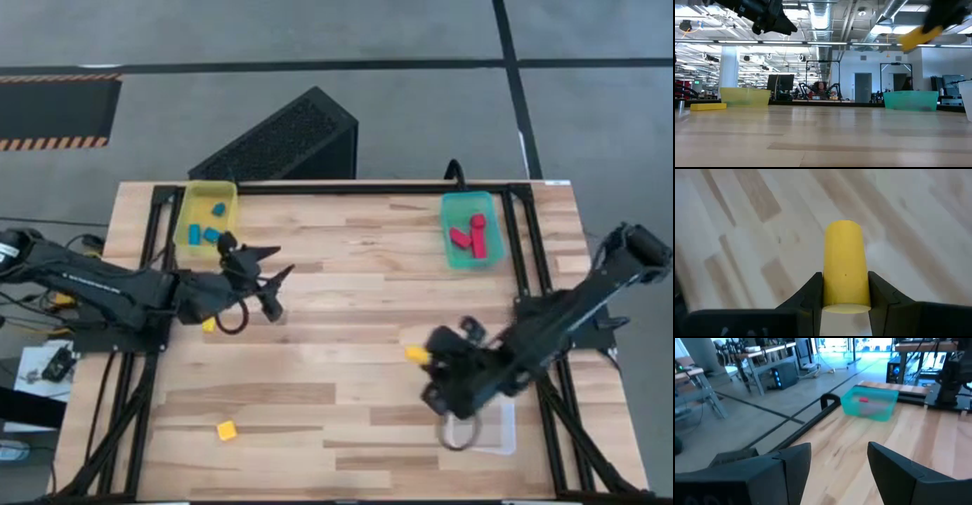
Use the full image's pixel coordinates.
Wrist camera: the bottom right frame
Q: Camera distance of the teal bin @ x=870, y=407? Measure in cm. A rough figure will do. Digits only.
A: 52
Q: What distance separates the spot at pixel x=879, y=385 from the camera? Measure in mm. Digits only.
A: 778
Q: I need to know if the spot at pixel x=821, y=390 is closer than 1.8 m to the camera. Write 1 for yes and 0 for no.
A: 0
